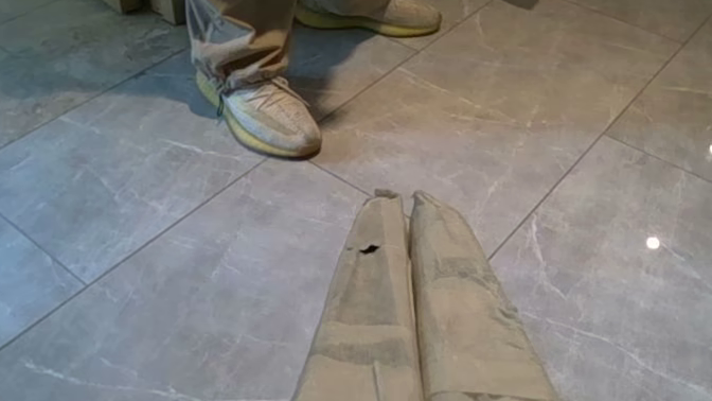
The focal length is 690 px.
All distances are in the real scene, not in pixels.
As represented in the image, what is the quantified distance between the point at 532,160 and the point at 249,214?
498 millimetres

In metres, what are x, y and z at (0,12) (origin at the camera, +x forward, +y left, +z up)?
(1.533, 0.787, 0.415)

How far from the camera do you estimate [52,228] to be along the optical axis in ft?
3.426

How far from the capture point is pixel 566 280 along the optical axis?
3.309 ft

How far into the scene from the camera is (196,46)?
1.192 metres

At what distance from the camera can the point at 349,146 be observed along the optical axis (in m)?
1.217

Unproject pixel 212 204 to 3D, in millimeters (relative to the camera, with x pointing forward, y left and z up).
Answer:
(1099, 230, -7)

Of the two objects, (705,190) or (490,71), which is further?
(490,71)

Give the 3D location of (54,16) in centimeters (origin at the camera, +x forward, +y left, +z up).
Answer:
(152.4, 66.2, 40.2)

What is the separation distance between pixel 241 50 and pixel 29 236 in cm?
44.9

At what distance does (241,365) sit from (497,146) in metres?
0.615

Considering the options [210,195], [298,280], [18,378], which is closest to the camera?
[18,378]

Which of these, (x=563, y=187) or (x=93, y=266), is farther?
(x=563, y=187)

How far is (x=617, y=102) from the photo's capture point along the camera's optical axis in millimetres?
1352

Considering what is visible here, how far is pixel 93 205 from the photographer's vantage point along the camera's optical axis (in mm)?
1088

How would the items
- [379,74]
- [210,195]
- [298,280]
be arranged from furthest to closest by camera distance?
[379,74]
[210,195]
[298,280]

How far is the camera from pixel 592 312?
966 mm

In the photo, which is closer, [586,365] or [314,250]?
[586,365]

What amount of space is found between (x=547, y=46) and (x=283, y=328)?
911mm

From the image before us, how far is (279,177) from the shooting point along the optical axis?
3.784ft

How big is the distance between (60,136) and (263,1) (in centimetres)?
42.9

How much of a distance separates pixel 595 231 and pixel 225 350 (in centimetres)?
60.0

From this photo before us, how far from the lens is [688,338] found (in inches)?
36.93
